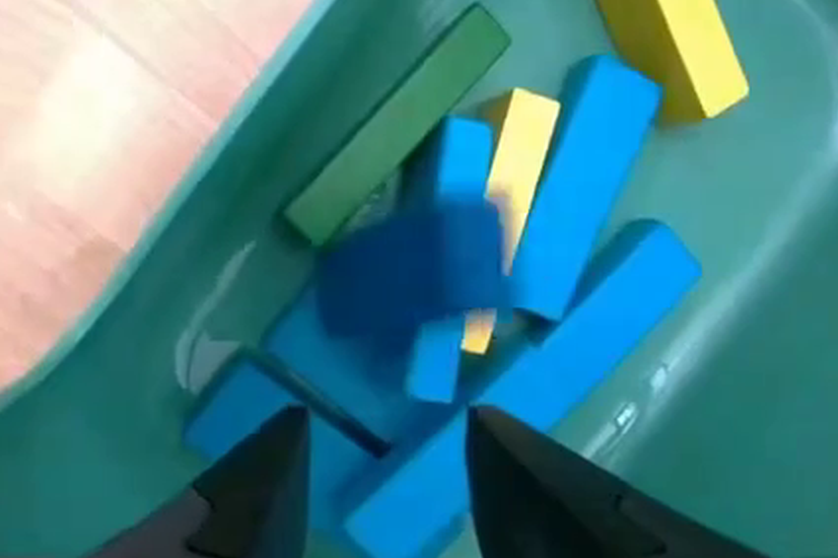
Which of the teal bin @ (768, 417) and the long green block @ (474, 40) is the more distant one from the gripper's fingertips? the teal bin
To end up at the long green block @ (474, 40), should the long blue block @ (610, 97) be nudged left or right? left
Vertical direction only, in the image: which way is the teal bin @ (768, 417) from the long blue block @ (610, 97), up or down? down
